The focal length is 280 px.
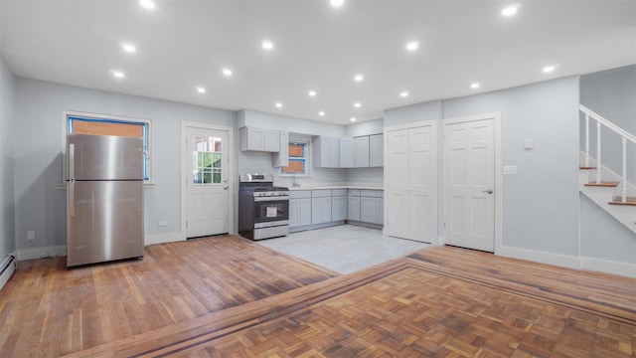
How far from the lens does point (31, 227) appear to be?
3.88m

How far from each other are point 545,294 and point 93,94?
6299mm

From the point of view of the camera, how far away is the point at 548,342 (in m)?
1.97

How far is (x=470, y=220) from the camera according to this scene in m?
4.47

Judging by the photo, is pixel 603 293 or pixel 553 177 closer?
pixel 603 293

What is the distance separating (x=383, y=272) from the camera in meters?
3.33

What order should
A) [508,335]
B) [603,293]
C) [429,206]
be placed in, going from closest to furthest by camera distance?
[508,335]
[603,293]
[429,206]

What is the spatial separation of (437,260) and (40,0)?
189 inches

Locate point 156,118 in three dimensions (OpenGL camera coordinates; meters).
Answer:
(-2.75, 1.02, -4.82)

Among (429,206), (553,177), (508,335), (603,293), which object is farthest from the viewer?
(429,206)

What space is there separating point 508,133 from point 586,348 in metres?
2.99

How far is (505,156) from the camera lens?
4129mm

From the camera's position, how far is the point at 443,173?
15.6 ft

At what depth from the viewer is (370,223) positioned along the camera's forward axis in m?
6.31

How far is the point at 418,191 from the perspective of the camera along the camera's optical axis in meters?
4.98

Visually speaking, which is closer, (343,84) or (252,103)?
(343,84)

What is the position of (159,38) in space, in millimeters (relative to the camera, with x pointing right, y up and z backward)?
(-1515, 1344, -2703)

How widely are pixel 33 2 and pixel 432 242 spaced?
5.43 m

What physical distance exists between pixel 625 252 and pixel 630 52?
222cm

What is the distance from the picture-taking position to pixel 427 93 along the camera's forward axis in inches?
175

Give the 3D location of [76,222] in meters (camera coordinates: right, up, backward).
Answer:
(-3.02, -0.54, -3.53)

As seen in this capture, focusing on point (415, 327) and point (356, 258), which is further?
point (356, 258)

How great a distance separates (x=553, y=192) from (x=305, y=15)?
12.5 ft
